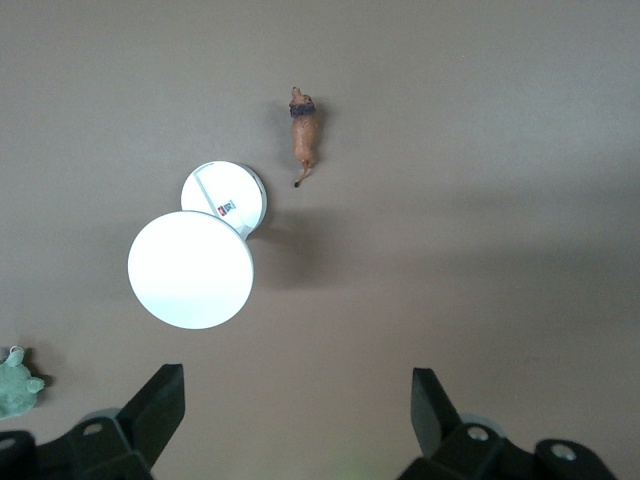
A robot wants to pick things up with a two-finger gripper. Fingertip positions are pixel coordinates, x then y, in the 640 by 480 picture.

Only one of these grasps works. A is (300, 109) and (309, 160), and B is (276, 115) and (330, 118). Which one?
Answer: B

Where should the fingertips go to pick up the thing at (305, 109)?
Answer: [[285, 134], [323, 134]]

